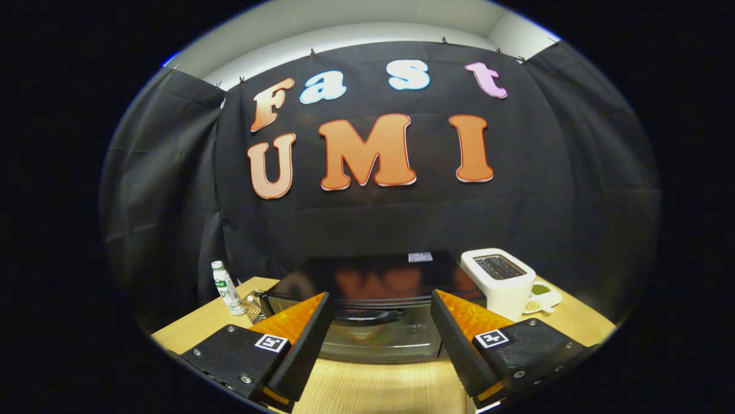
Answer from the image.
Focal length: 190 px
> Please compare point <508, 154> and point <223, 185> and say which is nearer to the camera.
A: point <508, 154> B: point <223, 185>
A
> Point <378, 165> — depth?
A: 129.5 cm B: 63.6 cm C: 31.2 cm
B
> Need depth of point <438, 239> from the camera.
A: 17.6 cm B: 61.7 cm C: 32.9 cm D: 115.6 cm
B
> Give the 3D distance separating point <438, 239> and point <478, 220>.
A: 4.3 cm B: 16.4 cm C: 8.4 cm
B
